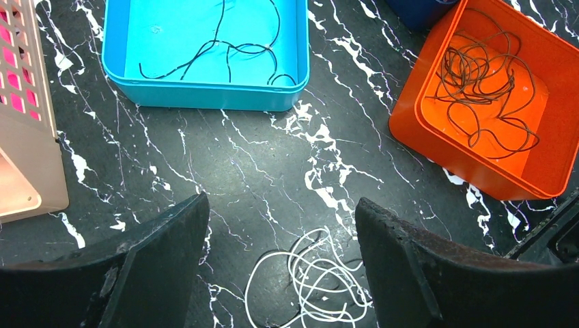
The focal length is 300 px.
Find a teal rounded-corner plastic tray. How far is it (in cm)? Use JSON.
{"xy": [158, 31], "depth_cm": 31.6}
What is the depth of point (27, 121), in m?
0.245
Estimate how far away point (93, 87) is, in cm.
29.8
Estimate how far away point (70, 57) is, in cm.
29.9
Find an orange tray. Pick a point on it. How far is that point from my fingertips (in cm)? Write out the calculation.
Where the fingertips would meet: at (279, 202), depth ~ 14.9 cm
Orange tray: at (425, 128), depth ~ 29.5 cm
Forward = object depth - fingertip depth = 29.5 - 14.9 = 14.6 cm
Right of the fingertips ~ 14.4 cm
Down from the fingertips ~ -5.7 cm
Distance = sqrt(forward**2 + right**2 + down**2) = sqrt(14.6**2 + 14.4**2 + (-5.7)**2) = 21.3 cm
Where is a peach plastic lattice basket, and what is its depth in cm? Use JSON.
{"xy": [33, 186], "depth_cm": 23.1}
